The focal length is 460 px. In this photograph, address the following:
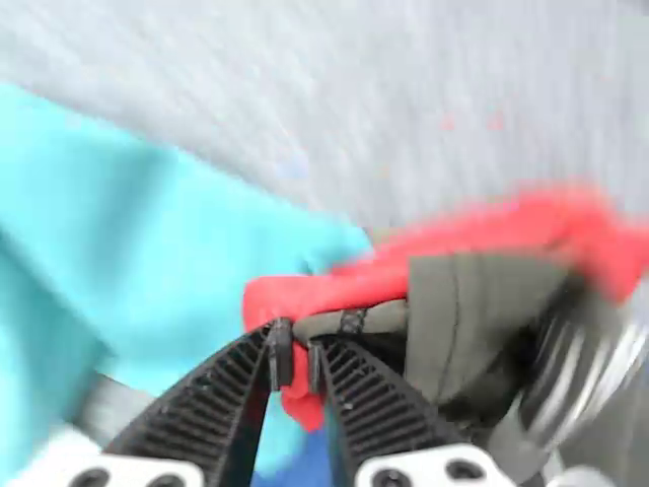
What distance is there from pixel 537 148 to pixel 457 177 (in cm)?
4.7

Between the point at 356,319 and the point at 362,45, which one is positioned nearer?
the point at 356,319

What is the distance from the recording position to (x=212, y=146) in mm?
232

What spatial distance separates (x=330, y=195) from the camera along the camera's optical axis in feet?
0.777

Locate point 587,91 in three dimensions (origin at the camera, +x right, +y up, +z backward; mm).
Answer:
(147, 79, -248)

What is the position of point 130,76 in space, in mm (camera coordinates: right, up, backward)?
(-90, 80, -228)

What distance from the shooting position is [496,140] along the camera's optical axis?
24.4 cm

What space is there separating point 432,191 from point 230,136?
10.8 cm

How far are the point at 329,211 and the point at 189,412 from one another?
158 mm

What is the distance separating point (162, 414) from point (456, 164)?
0.655 ft

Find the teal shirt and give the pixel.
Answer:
[123, 255]

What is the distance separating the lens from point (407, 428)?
0.277 feet

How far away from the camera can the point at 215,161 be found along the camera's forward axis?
23.2 centimetres

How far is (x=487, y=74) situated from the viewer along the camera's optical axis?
0.797 feet

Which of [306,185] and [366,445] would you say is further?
[306,185]

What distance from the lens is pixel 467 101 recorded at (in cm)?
24.2

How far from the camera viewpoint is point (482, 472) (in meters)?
0.072

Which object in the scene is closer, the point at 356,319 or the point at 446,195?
the point at 356,319
